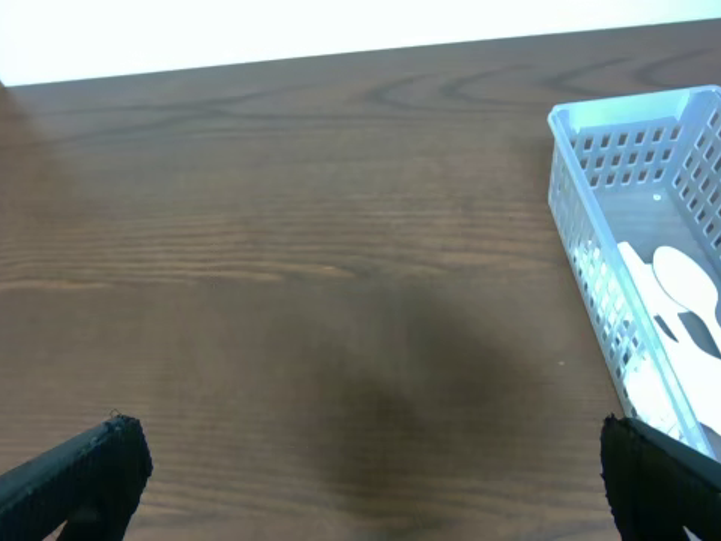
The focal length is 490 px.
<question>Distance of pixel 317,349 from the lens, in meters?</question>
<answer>0.368 meters</answer>
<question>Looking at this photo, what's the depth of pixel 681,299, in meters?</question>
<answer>0.348 meters</answer>
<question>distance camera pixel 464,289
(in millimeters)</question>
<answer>381 millimeters</answer>
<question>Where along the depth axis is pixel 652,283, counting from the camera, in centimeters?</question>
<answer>35.9 centimeters</answer>
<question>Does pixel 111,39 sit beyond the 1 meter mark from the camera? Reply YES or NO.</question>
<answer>NO</answer>
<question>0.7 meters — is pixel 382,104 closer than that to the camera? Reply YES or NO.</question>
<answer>YES</answer>
